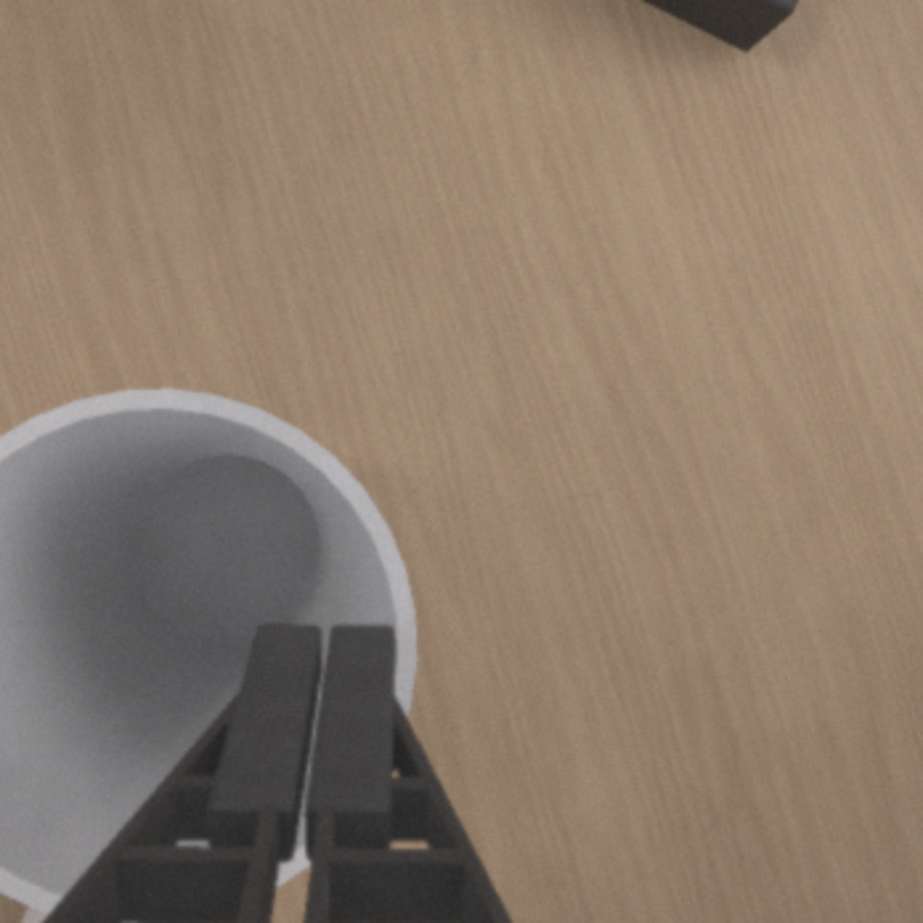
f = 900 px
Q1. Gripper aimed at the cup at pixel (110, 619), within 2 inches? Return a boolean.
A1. False

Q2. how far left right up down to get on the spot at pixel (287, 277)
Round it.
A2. That's 1 inch to the left and 1 inch up.

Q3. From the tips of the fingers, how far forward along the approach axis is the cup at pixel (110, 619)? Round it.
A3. Approximately 3 inches.

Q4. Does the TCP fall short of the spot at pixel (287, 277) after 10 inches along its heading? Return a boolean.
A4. False

